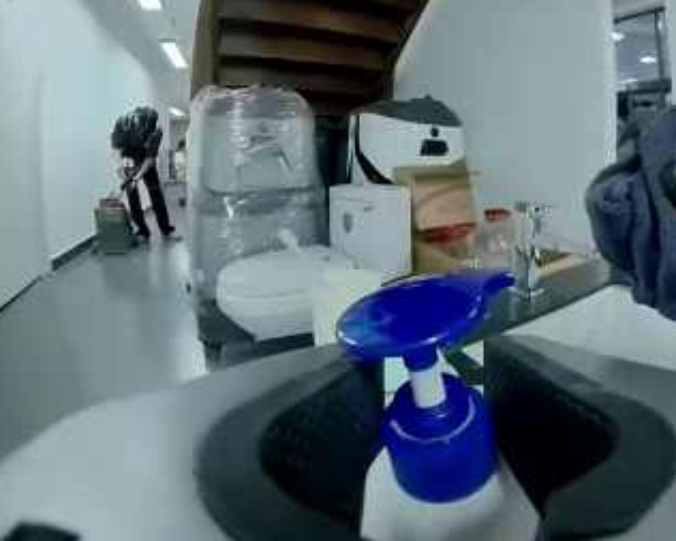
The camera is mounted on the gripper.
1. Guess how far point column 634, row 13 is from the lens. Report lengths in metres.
I'd say 2.159 metres.
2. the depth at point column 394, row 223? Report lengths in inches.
44.0 inches.
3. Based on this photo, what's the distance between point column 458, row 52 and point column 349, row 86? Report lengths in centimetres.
Best guess: 99.3 centimetres.
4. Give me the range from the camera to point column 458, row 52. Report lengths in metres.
1.468 metres.
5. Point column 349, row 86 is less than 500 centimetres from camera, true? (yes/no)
yes
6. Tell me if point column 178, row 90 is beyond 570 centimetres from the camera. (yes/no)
no
